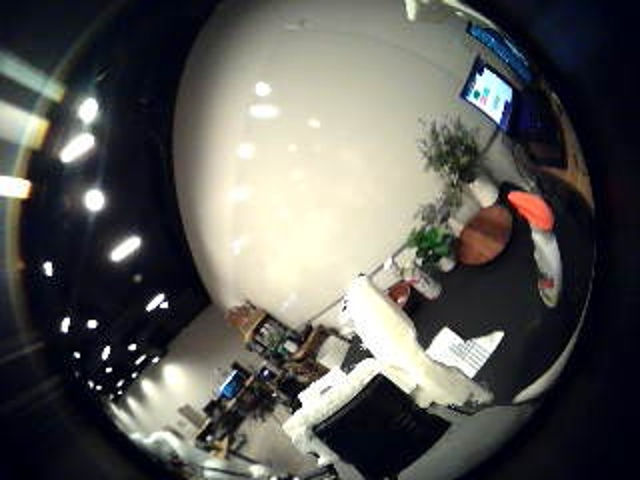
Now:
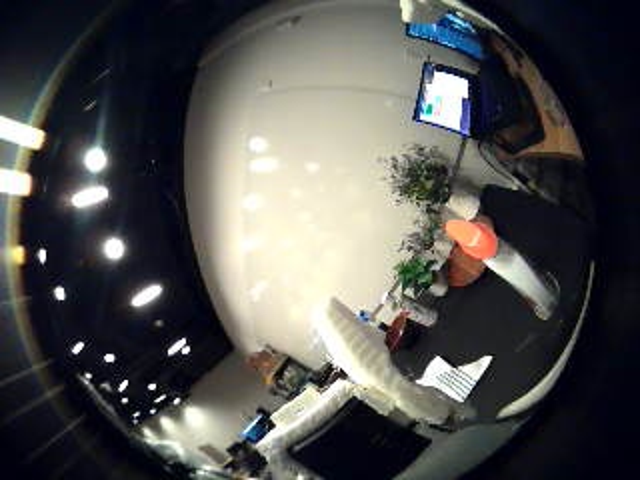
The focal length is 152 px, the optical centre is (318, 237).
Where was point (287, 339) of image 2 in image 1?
[268, 295]
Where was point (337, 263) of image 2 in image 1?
[340, 221]
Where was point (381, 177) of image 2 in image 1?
[409, 139]
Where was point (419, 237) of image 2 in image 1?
[433, 209]
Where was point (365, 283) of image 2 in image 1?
[365, 246]
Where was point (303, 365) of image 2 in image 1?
[281, 322]
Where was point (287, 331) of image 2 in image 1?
[270, 287]
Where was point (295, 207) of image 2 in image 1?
[303, 153]
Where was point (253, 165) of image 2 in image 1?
[260, 101]
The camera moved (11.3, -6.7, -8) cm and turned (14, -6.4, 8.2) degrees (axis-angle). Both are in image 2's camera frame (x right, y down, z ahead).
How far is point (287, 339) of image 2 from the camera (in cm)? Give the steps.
In image 1: (268, 295)
Lens distortion: too large to triangulate
Depth by eye ≈ 179.3 cm
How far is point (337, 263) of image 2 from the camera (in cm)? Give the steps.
In image 1: (340, 221)
Lens distortion: small
With the camera's turn undone = (340, 221) rotated by (-14, 6.4, -8.2) degrees = (358, 254)
Parallax in x = 358 − 337 = 21 px
Pixels from centre = 358 − 318 = 40 px
Depth = (focal length × move right − pixels from centre × move ahead) ÷ parallax = (152 × 11.3 − 40 × (-8)) ÷ 21 = (1717.6 − (-320)) ÷ 21 = 2037.6 ÷ 21 = 97.0 cm
